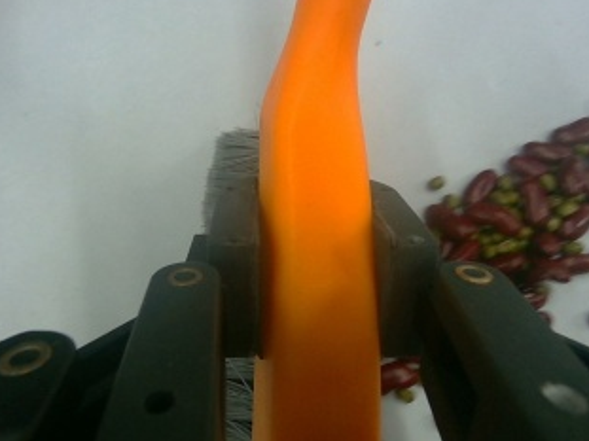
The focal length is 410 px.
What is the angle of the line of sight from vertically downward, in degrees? 15°.
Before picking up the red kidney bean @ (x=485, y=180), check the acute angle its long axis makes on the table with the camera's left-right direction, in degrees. 44°.
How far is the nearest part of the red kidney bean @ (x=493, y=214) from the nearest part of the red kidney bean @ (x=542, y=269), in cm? 1 centimeter.
